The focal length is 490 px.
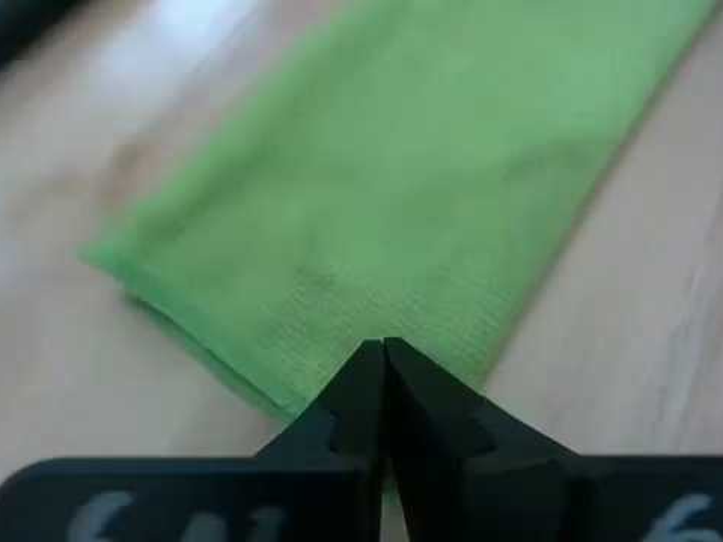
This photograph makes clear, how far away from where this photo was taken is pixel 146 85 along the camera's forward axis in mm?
196

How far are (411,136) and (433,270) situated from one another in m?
0.05

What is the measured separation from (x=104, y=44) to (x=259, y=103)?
0.379ft

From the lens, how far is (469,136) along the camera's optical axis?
0.14 meters

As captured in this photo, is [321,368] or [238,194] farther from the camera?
[238,194]

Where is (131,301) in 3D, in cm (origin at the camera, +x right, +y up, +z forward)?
(-6.9, -0.9, 14.2)

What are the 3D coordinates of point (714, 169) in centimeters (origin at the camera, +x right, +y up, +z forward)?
(9.3, 2.7, 13.4)

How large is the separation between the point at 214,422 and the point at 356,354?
0.05 metres

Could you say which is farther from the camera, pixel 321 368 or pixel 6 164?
pixel 6 164

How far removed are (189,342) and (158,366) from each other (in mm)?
11

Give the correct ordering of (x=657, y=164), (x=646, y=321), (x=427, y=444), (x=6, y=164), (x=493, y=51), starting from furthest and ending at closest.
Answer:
(x=6, y=164)
(x=493, y=51)
(x=657, y=164)
(x=646, y=321)
(x=427, y=444)

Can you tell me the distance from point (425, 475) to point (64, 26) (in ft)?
0.87

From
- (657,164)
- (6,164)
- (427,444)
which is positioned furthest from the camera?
(6,164)

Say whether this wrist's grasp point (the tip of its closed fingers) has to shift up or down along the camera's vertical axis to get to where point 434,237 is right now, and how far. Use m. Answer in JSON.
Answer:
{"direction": "up", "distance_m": 0.029}

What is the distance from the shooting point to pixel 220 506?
35mm

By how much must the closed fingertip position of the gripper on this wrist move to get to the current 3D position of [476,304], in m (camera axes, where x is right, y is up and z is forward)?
(0.023, 0.012, 0.008)

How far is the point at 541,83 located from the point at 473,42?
0.03 metres

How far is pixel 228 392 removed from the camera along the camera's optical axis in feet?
0.40

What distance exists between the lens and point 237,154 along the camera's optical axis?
0.15 metres

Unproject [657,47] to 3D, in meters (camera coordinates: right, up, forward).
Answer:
(0.093, 0.070, 0.158)

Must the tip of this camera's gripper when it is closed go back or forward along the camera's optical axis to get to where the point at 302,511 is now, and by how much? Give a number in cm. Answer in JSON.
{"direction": "back", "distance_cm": 7.4}

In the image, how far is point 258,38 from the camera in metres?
0.20

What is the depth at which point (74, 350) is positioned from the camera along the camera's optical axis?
0.14 m

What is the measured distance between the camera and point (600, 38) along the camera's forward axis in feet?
0.54

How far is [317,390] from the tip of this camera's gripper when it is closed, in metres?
0.02

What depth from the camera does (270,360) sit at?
0.390ft
